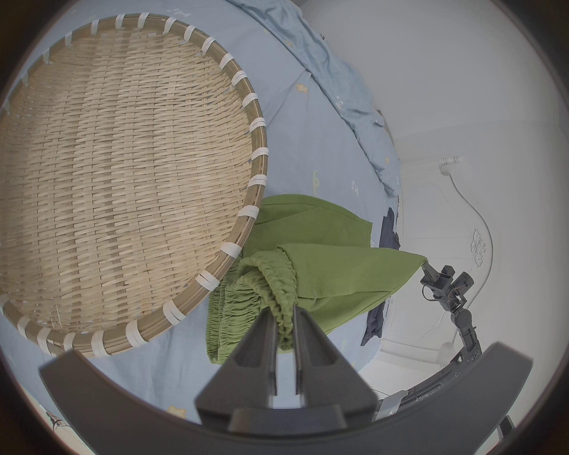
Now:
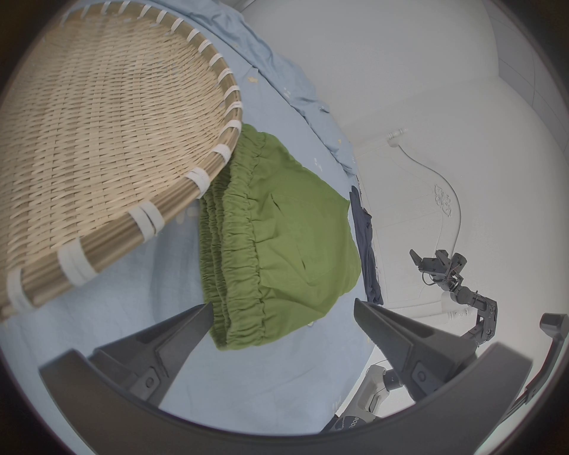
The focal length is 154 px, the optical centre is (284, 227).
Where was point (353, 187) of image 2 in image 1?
[390, 210]
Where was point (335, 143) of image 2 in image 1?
[381, 162]
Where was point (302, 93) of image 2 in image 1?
[356, 104]
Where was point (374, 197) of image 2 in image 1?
[411, 223]
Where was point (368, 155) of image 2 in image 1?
[416, 177]
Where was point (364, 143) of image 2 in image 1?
[415, 162]
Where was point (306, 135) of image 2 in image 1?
[350, 153]
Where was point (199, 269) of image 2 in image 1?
[208, 297]
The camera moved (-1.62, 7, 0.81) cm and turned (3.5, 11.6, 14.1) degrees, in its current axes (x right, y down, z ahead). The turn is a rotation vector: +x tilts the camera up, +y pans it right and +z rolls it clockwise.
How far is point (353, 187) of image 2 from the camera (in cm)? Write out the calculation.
In image 1: (390, 210)
Lens distortion: too large to triangulate
Depth by eye ≈ 85.7 cm
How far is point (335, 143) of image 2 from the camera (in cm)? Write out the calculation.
In image 1: (381, 162)
Lens distortion: too large to triangulate
Depth by eye ≈ 65.8 cm
